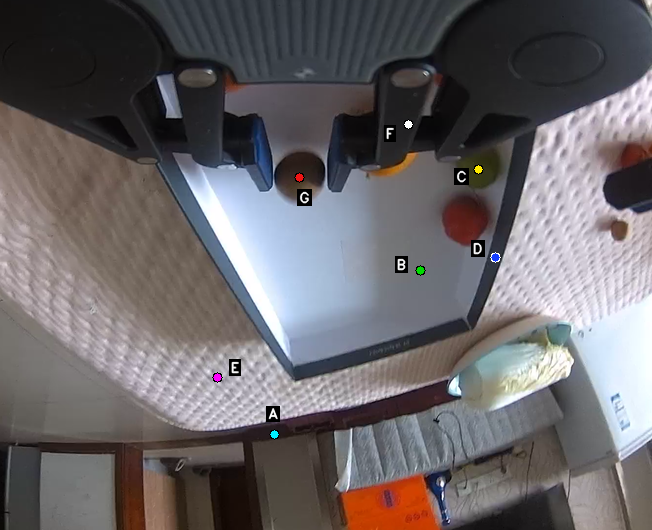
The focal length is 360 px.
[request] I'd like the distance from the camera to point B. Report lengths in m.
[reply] 0.287 m.
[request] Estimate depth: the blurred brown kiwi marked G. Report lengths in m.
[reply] 0.134 m.
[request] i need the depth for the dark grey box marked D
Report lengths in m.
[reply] 0.239 m.
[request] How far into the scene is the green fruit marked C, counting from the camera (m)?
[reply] 0.191 m.
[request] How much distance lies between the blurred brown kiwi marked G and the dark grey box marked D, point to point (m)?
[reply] 0.169 m.
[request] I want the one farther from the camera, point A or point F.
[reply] Point A.
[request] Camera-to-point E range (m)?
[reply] 0.375 m.
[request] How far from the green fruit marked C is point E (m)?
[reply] 0.330 m.
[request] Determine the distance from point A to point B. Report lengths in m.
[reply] 2.012 m.
